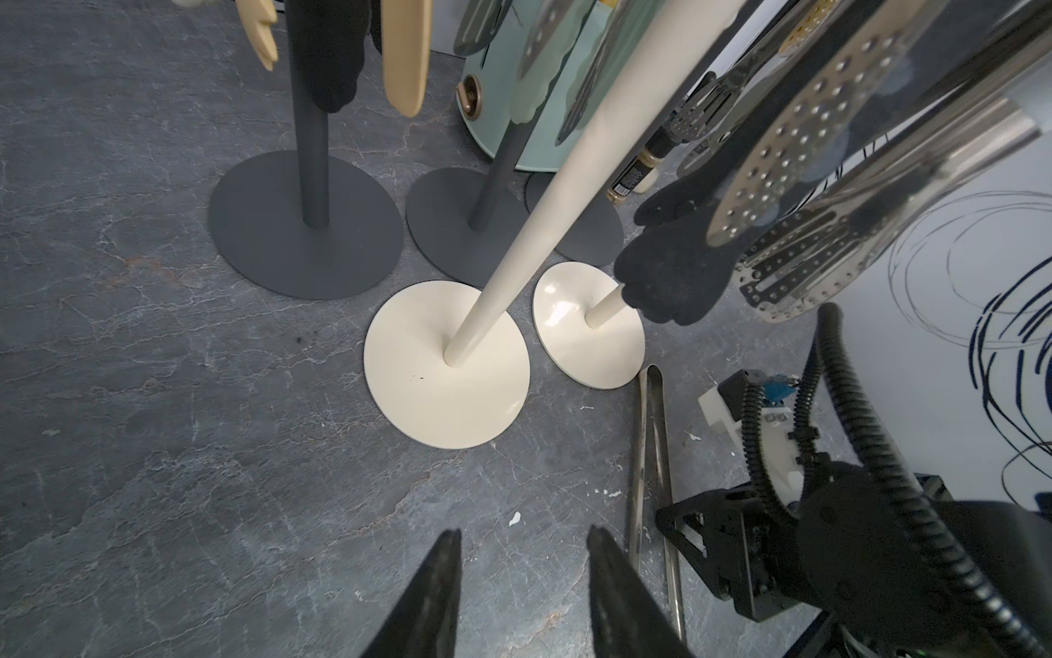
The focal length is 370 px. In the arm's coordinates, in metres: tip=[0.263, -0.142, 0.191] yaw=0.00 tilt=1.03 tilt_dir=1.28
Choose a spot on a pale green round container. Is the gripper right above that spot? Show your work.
Pale green round container: pixel (486, 128)
Going straight down, the gripper lands at: (401, 543)
Error right in the image ≈ 0.026 m
Error up in the image ≈ 0.361 m
Image right, in the arm's axes = (cos(yaw), sin(yaw)) = (cos(0.00), sin(0.00)) = (1.000, 0.000)
Image up, in the arm's axes = (-sin(yaw), cos(yaw)) = (0.000, 1.000)
Move = error right · image right + error up · image up = 0.026 · (1.000, 0.000) + 0.361 · (0.000, 1.000) = (0.026, 0.361) m
Goal = tip + move = (0.263, -0.142) + (0.026, 0.361) = (0.289, 0.219) m
Length of the move = √(0.026² + 0.361²) = 0.362 m
Lined up (within 0.02 m)? 0.362 ≥ 0.02, so no
